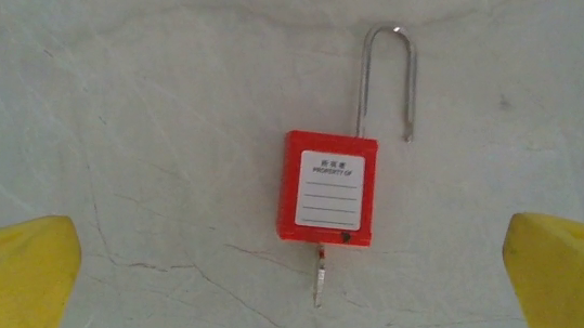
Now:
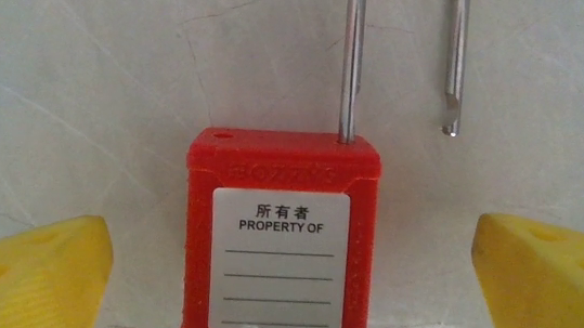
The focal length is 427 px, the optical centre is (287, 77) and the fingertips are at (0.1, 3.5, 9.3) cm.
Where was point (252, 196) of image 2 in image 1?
[319, 155]
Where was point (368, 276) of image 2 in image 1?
[372, 200]
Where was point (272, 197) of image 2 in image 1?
[328, 156]
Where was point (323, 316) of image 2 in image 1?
[351, 219]
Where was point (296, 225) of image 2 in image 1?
[339, 171]
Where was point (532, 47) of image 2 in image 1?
[447, 103]
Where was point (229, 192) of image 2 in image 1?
[308, 153]
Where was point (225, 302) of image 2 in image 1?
[304, 209]
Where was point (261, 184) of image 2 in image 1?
[324, 150]
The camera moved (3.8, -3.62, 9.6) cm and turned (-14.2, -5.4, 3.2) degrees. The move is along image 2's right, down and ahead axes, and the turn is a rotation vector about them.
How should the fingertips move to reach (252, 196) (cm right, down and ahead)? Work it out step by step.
Same point in image 1: (319, 155)
Lens distortion: small
Without the rotation = (319, 155) rotated by (14.2, 5.4, -3.2) degrees = (361, 46)
Disparity in y = 46 - 196 = -150 px
Pixels from centre = 46 - 77 = -31 px
Depth = (focal length * move down - pixels from centre * move ahead) / disparity = (427 * (-3.62) - (-31) * 9.6) / (-150) = (-1545.74 - (-297.6)) / (-150) = -1248.14 / (-150) = 8.3 cm
Right of the camera = (x - centre x) * depth / focal length = (252 - 287) * 8.3 / 427 = -0.7 cm
Down from the camera = (y - centre y) * depth / focal length = (196 - 77) * 8.3 / 427 = 2.3 cm
Offset = (right, down, depth) - fingertips = (-0.7, 2.3, 8.3) - (0.1, 3.5, 9.3) = (-0.8, -1.2, -1.0) cm
Between the fingers? maybe
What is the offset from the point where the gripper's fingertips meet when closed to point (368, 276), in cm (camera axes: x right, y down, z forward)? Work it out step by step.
Same point in image 1: (372, 200)
Lens distortion: small
Without the rotation = (372, 200) rotated by (14.2, 5.4, -3.2) degrees = (415, 87)
Disparity in y = 87 - 276 = -189 px
Pixels from centre = 87 - 77 = 10 px
Depth = (focal length * move down - pixels from centre * move ahead) / disparity = (427 * (-3.62) - 10 * 9.6) / (-189) = (-1545.74 - 96) / (-189) = -1641.74 / (-189) = 8.7 cm
Right of the camera = (x - centre x) * depth / focal length = (368 - 287) * 8.7 / 427 = 1.7 cm
Down from the camera = (y - centre y) * depth / focal length = (276 - 77) * 8.7 / 427 = 4.1 cm
Offset = (right, down, depth) - fingertips = (1.7, 4.1, 8.7) - (0.1, 3.5, 9.3) = (1.6, 0.6, -0.6) cm
Between the fingers? yes
